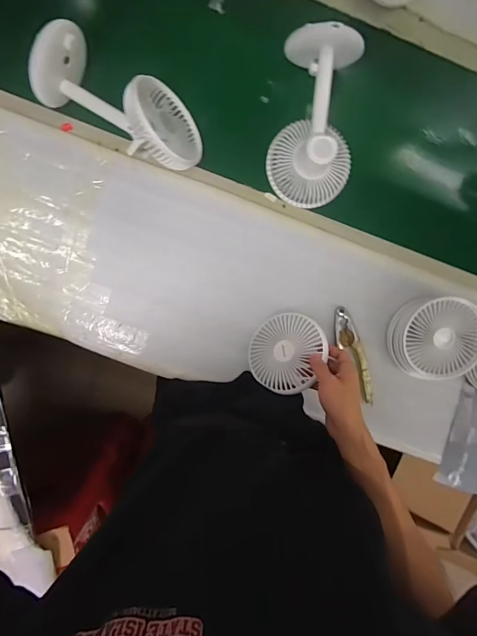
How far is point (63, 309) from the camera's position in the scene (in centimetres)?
62.4

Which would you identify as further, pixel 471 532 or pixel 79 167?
pixel 471 532

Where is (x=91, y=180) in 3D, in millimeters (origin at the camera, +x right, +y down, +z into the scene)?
(-235, -219, 591)

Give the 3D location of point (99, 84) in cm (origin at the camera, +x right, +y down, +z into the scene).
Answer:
(-27.0, -45.3, 72.1)

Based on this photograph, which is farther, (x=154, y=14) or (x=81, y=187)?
(x=154, y=14)

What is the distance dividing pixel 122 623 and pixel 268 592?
297 millimetres

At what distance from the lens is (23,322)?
0.616m

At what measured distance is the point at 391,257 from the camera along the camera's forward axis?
64.6 centimetres

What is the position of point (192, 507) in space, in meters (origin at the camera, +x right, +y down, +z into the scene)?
(-0.058, 0.240, 0.470)

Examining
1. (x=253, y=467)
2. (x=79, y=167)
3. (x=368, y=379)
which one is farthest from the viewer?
(x=368, y=379)

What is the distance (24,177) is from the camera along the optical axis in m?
0.591

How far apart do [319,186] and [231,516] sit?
19.62 inches

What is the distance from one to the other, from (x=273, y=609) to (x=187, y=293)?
46.9 cm

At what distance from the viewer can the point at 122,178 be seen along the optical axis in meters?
0.602

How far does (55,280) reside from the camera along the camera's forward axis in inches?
24.28

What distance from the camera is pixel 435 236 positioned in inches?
27.65

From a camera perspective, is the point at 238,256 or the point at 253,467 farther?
the point at 238,256

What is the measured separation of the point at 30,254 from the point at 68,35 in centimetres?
31.7

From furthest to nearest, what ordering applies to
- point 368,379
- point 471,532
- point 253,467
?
point 471,532 → point 368,379 → point 253,467

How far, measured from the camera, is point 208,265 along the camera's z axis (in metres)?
0.662

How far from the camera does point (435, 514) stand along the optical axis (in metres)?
1.098

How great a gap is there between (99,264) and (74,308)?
87 mm

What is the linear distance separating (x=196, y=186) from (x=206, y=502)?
1.594 ft
